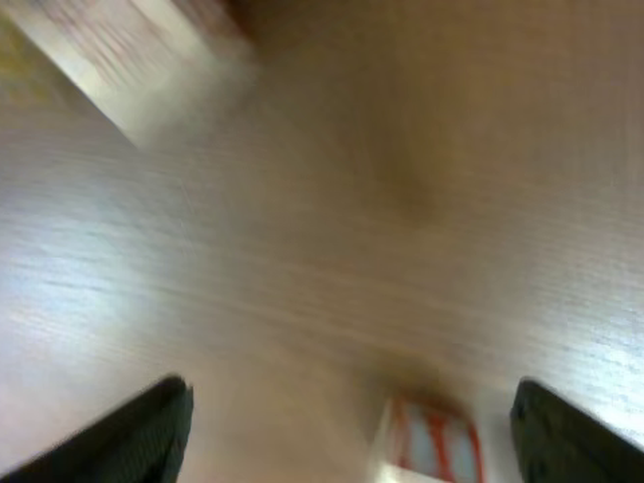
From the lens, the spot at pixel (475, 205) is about 11.8 centimetres away.
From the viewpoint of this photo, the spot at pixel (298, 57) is 11.5 centimetres away.
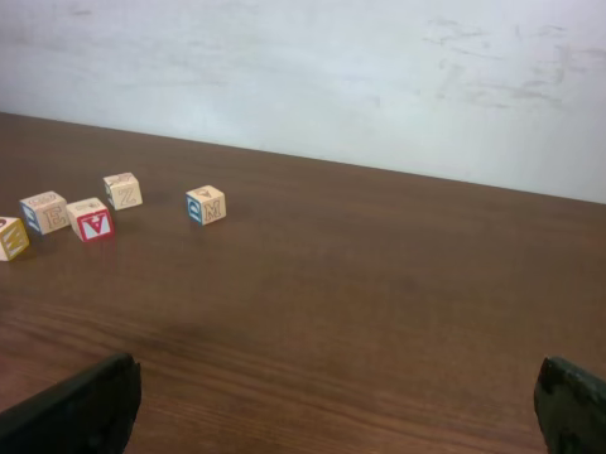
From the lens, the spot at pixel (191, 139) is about 68.7 centimetres away.
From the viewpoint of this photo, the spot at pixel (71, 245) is 42.2 centimetres away.
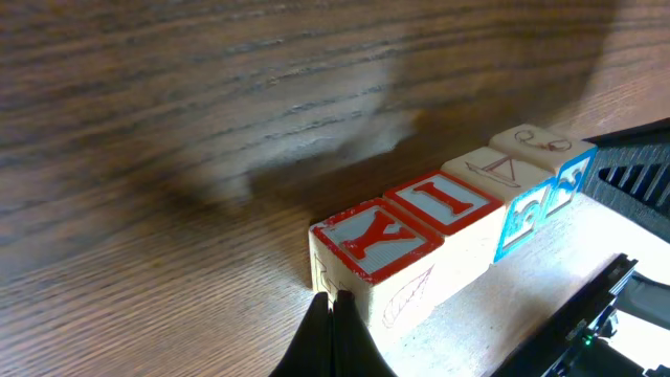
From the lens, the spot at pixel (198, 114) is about 7.3 centimetres away.
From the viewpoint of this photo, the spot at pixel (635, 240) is 48.0 centimetres away.
